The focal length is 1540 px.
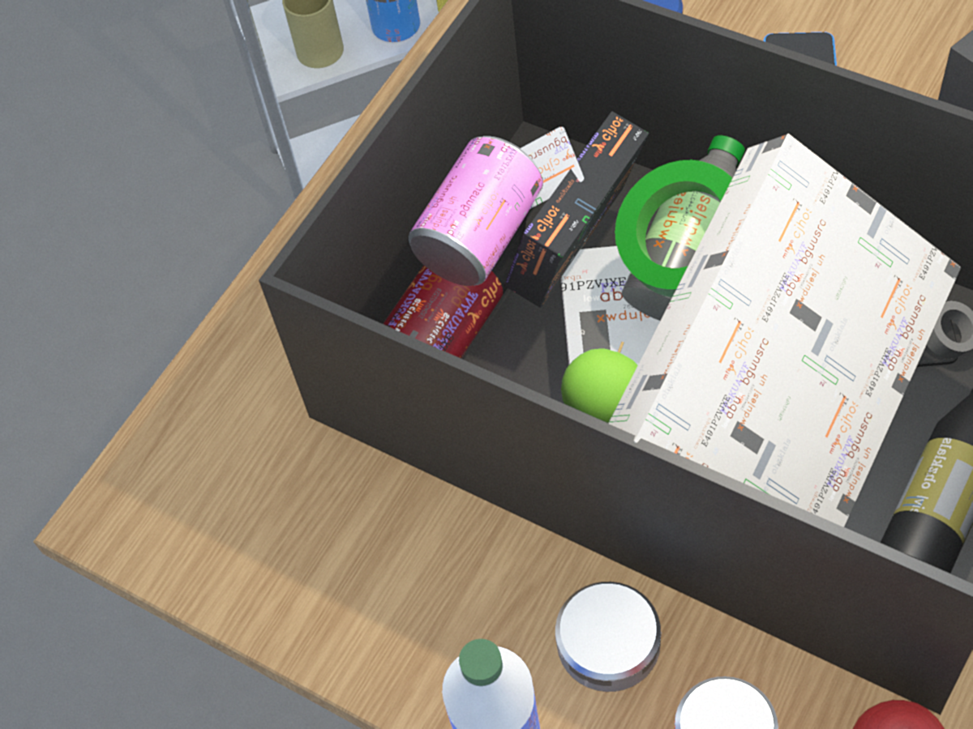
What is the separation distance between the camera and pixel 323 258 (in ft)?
4.24

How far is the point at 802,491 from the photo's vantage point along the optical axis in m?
1.17

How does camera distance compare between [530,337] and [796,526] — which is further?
[530,337]

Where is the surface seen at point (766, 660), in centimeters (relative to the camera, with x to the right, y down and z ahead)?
(22.7, 24.0, 125.1)

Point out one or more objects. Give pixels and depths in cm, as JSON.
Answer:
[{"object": "box", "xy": [575, 210], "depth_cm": 131.5}, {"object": "can", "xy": [476, 211], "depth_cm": 126.5}]

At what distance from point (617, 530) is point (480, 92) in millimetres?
449

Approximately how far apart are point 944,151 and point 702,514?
393mm

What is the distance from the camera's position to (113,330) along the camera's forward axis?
8.073 feet

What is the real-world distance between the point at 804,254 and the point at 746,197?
63 millimetres

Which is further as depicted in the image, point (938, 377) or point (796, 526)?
point (938, 377)

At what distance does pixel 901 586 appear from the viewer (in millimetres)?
1076

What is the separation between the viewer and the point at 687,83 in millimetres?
1390

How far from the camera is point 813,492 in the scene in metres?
1.18

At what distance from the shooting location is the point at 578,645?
1.23 m

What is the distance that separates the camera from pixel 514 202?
4.215 ft

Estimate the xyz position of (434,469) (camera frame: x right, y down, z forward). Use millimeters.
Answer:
(-46, 92, 1352)

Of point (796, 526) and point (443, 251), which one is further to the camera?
point (443, 251)

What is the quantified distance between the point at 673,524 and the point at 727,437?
0.09 m
